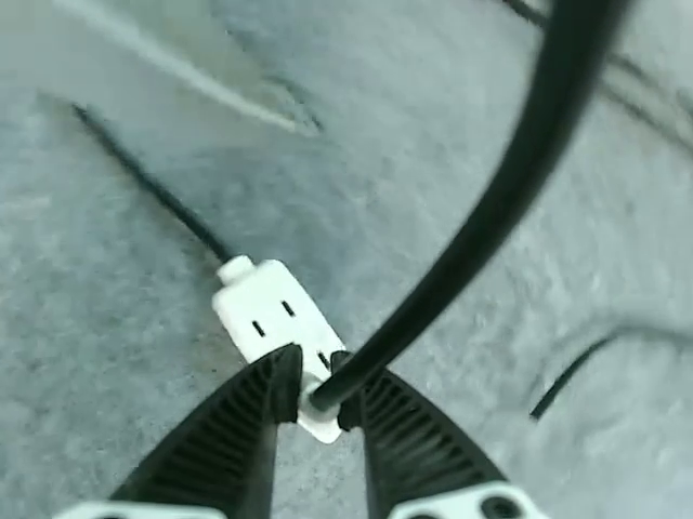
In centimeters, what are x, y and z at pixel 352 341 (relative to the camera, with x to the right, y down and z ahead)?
(-0.2, 3.1, 18.7)

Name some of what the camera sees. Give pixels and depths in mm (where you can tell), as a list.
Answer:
- white socket [265, 314]: 163 mm
- black cord [476, 226]

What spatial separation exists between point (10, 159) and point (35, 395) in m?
0.079

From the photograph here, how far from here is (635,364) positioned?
0.219 metres

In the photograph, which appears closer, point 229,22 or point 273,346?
point 273,346

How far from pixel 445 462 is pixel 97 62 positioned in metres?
0.178

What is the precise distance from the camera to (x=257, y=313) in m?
0.162

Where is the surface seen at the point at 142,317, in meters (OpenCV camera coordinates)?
(-0.075, 0.020, 0.169)

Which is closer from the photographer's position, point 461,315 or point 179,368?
point 179,368

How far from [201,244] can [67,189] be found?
48 mm

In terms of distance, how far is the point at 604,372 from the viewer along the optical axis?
0.704 feet

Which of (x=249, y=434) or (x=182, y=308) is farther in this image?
(x=182, y=308)

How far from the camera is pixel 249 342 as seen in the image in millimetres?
160

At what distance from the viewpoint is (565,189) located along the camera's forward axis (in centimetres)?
22.2

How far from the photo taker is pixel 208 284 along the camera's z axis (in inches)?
6.95

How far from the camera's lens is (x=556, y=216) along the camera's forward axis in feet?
0.715

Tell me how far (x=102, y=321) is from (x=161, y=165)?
5.8cm

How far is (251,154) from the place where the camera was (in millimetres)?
187
